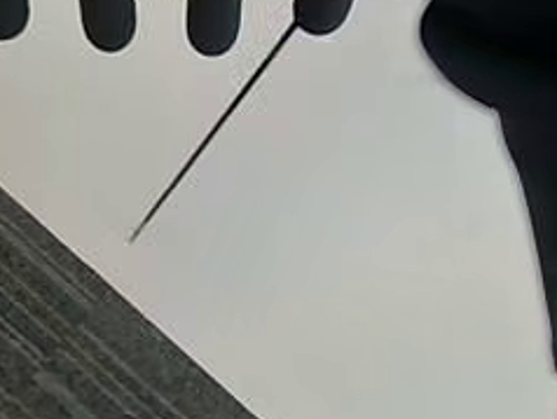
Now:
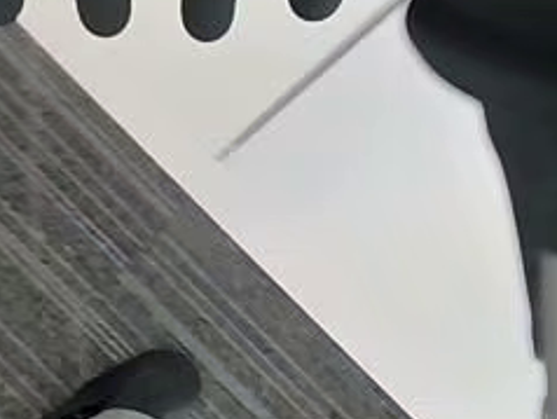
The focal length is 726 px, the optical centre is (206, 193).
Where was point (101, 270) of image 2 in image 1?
[15, 370]
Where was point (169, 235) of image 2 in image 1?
[89, 327]
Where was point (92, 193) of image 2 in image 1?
[3, 287]
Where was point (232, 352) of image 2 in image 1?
out of view
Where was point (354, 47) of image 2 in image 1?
[246, 109]
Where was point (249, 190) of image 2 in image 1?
[166, 272]
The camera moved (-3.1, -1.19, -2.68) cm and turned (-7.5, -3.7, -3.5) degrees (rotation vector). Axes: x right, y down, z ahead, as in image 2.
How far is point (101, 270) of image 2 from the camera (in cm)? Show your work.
In image 1: (15, 370)
Lens distortion: small
Corrected for the turn = (15, 370) rotated by (7.5, 3.7, 3.5) degrees = (61, 260)
Parallax in x = 61 - 101 = -40 px
Pixels from centre = 61 - 206 = -145 px
Depth = (focal length · move right - pixels from centre · move ahead) / parallax = (726 · (-3.1) - (-145) · (-2.68)) / (-40) = (-2250.6 - 388.6) / (-40) = -2639.2 / (-40) = 66.0 cm
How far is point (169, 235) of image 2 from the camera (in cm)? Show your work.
In image 1: (89, 327)
Lens distortion: small
Corrected for the turn = (89, 327) rotated by (7.5, 3.7, 3.5) degrees = (133, 224)
Parallax in x = 133 - 169 = -36 px
Pixels from centre = 133 - 206 = -73 px
Depth = (focal length · move right - pixels from centre · move ahead) / parallax = (726 · (-3.1) - (-73) · (-2.68)) / (-36) = (-2250.6 - 195.64) / (-36) = -2446.24 / (-36) = 68.0 cm
